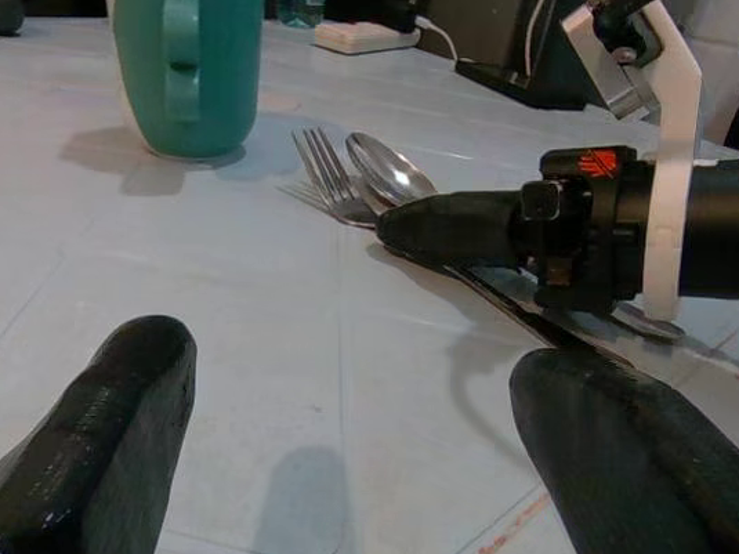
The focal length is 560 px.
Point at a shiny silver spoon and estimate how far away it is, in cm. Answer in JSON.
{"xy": [392, 177], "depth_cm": 28.8}
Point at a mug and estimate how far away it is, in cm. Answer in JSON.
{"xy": [187, 46], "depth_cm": 25.2}
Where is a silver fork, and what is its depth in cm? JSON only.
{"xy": [328, 177], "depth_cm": 30.8}
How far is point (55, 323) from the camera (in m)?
0.186
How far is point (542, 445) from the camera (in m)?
0.095
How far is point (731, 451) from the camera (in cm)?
6.5
